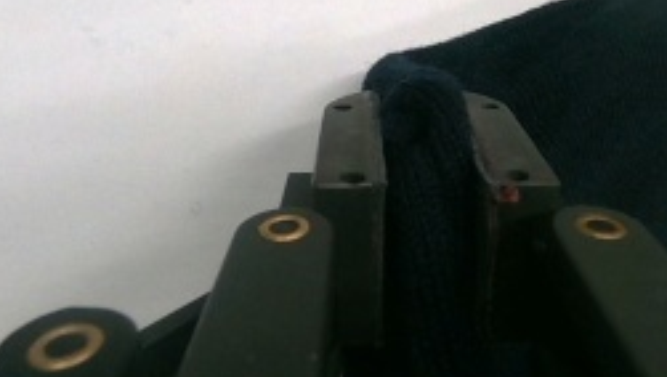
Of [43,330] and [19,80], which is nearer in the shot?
[43,330]

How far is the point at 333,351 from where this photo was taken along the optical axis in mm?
62

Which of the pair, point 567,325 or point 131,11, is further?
point 131,11

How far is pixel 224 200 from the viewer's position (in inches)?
4.24

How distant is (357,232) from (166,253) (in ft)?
0.127

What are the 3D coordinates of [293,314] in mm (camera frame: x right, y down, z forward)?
(-4, 13, 61)

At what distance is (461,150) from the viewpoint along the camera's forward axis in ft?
0.289

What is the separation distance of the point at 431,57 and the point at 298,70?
0.028m

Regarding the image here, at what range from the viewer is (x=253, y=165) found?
112mm

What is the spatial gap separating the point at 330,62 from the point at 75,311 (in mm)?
77

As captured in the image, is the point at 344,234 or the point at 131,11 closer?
the point at 344,234

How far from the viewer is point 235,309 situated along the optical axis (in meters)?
0.062

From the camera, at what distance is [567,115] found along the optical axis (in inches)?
4.35

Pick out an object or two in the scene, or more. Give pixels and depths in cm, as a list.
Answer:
- knit (429, 261): 8.4 cm

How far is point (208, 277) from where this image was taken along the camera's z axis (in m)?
0.101

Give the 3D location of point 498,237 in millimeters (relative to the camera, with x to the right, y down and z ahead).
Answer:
(23, 7, 78)

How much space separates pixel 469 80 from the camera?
11.2 centimetres

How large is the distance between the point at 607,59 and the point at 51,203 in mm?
111
